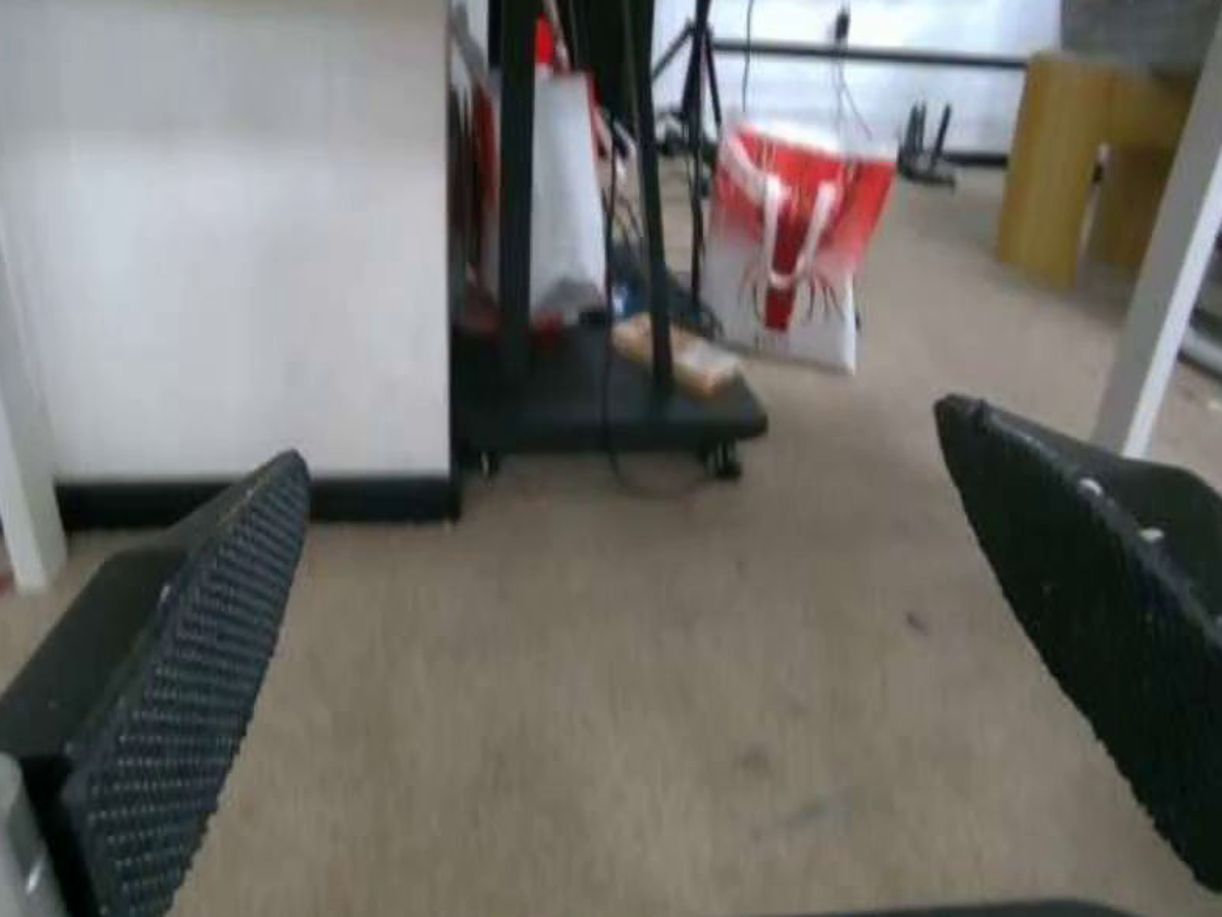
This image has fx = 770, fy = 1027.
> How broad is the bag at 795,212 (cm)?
25.6 centimetres
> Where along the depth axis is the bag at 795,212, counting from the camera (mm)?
1284 millimetres
